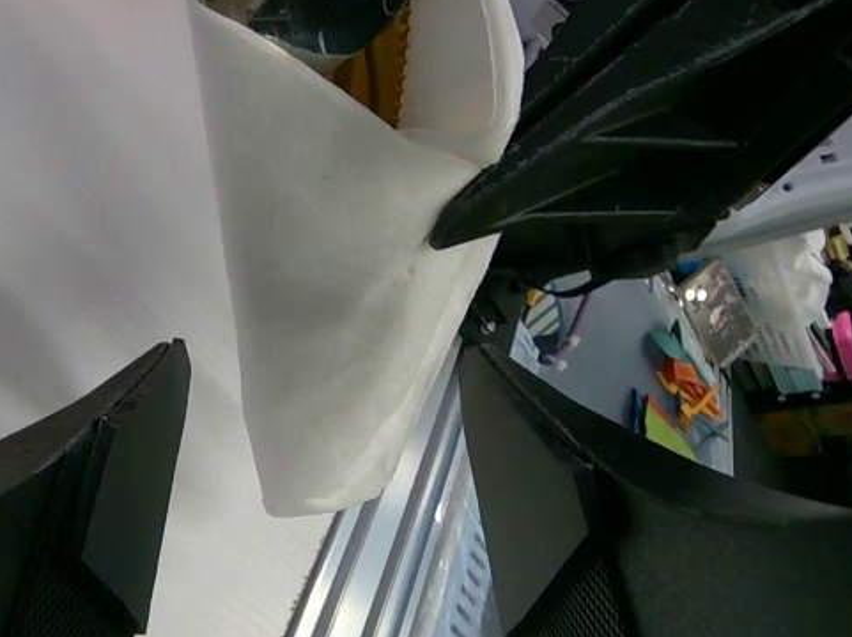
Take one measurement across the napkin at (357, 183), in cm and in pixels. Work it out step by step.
Physical span: about 5.2 cm
Endpoints: (219, 203), (482, 166)
Span in the image = sqrt((482 - 219)^2 + (203 - 166)^2) = 266 px
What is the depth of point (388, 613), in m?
0.344
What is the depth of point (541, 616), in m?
0.096
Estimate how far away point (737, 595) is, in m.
0.053
